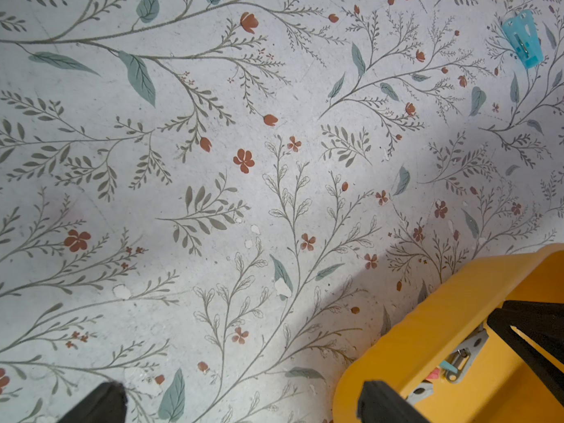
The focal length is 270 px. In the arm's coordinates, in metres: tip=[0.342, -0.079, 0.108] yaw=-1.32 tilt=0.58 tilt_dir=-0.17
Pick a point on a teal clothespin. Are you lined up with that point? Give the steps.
Teal clothespin: at (520, 30)
Spot straight below the gripper: (217, 322)
Gap right in the image ≈ 0.322 m
Gap up in the image ≈ 0.271 m
Image right, in the arm's axes = (cos(yaw), sin(yaw)) = (cos(-1.32), sin(-1.32)) = (0.248, -0.969)
Image up, in the arm's axes = (-sin(yaw), cos(yaw)) = (0.969, 0.248)
Move = gap right × image right + gap up × image up = 0.322 × (0.248, -0.969) + 0.271 × (0.969, 0.248) = (0.342, -0.245) m
Target = tip + move = (0.342, -0.079) + (0.342, -0.245) = (0.684, -0.324) m
Distance to move = √(0.342² + (-0.245)²) = 0.421 m
Lined up (within 0.02 m)? 0.421 ≥ 0.02, so no
